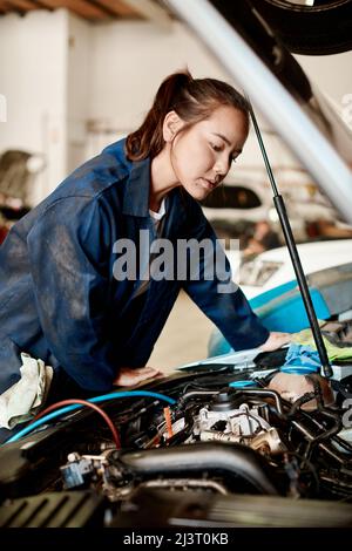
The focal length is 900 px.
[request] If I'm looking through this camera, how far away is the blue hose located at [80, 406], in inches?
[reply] ~66.9 in
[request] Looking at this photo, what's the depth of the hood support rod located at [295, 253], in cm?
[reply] ~166.6 cm
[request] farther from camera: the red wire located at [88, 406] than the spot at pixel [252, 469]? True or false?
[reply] true
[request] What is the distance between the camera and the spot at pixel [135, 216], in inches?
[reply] ~72.1 in
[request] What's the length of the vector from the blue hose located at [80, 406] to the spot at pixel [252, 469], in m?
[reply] ~0.469 m
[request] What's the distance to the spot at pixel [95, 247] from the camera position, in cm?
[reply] ~173.5 cm
